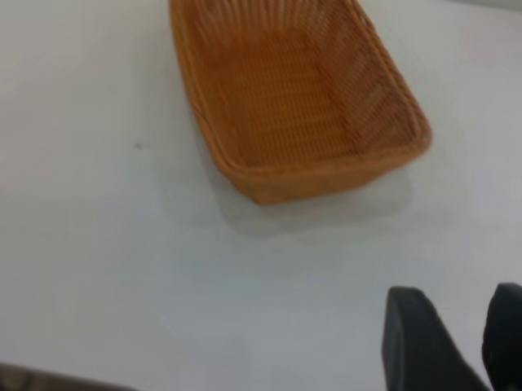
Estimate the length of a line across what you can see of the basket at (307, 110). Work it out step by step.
Real size ~ 19.9 cm
Opposite edges: (192, 109), (395, 66)
Apparent size = sqrt((395 - 192)**2 + (109 - 66)**2) = 208 px
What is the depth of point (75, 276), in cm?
46.1
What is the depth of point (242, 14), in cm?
59.2
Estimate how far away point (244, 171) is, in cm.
40.8
